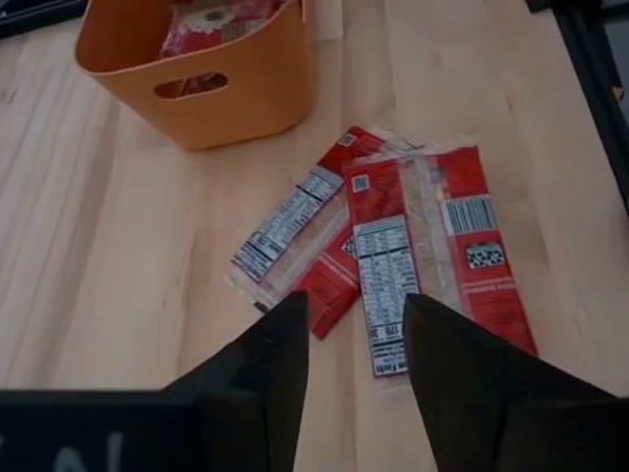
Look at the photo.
(1) Quick sanity check: the spot at (446, 110) more than 40 in out from the camera? (yes/no)
Solution: No.
(2) Give me the depth of the spot at (67, 175). I need it in inches. Answer in a sentence.
Solution: It's 18.1 in away.
(3) Can you tell if the spot at (350, 411) is more than 20 in away from the camera? (yes/no)
Solution: No.
(4) Kindly provide the distance between the spot at (438, 185) and the spot at (350, 411). I need it in inches. Tell me briefly.
Solution: Close to 6.7 in.
(5) Depth of the spot at (218, 91) from the viewer in inches? Tell me briefly.
Solution: 13.6 in or so.
(6) Would the spot at (218, 72) be farther from the viewpoint than the spot at (118, 201)? (yes/no)
Solution: No.
(7) How far is the spot at (438, 185) from where the picture was taken in inches? Tell me briefly.
Solution: Roughly 12.3 in from the viewpoint.
